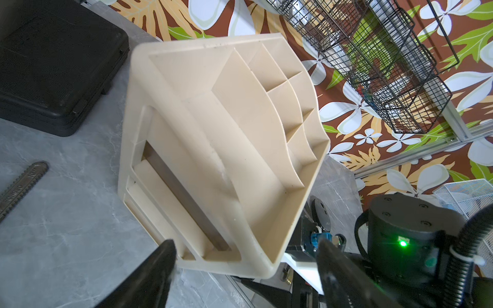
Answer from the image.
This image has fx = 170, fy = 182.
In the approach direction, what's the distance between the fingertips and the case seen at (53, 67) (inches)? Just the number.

8.8

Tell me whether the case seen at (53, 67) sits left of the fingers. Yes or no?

yes

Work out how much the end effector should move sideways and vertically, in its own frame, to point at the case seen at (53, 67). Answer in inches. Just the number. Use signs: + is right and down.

-11.4, -3.1

